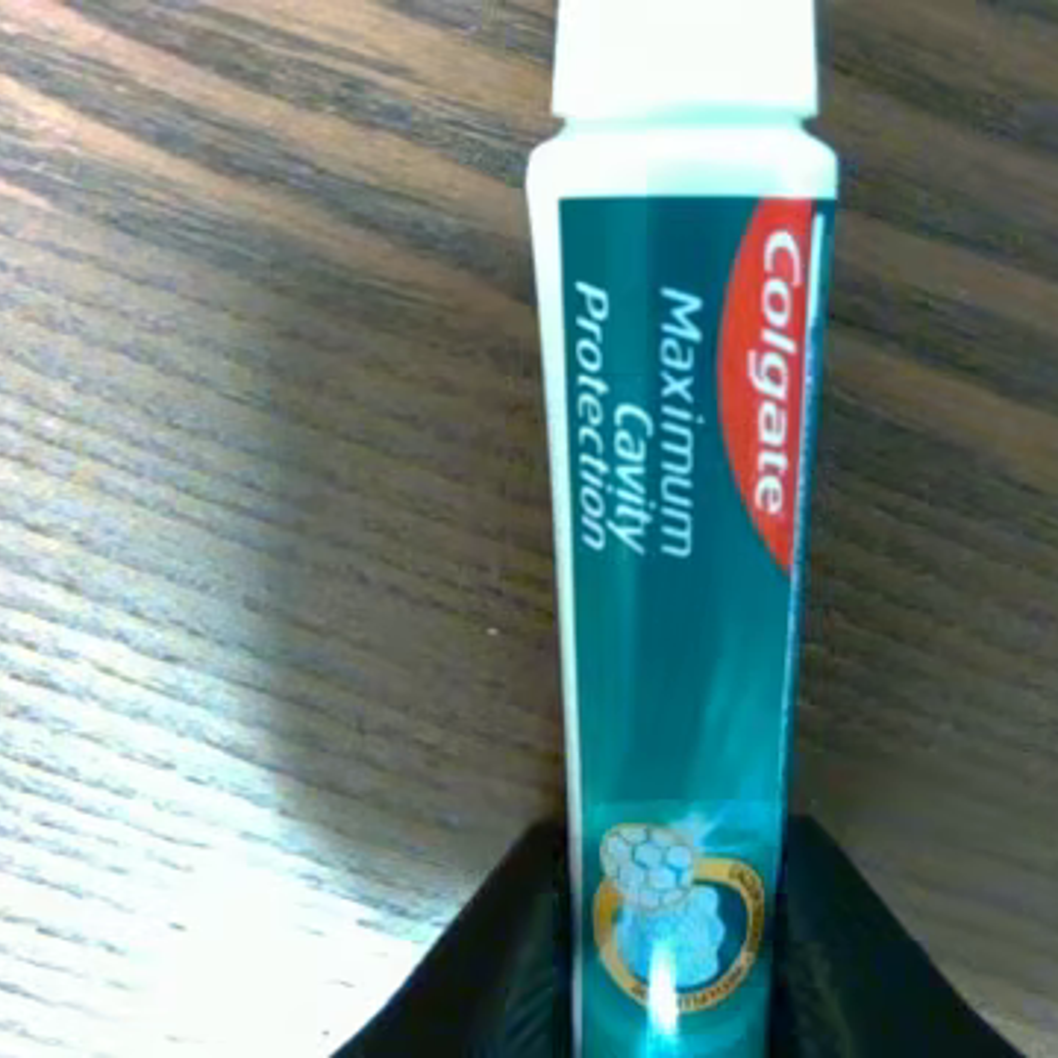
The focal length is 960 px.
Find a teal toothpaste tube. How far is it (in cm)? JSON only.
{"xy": [683, 177], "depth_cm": 6.1}
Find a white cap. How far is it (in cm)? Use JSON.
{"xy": [656, 57], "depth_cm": 6.3}
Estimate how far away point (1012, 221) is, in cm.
8.6
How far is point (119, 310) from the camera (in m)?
0.09
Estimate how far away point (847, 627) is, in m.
0.09
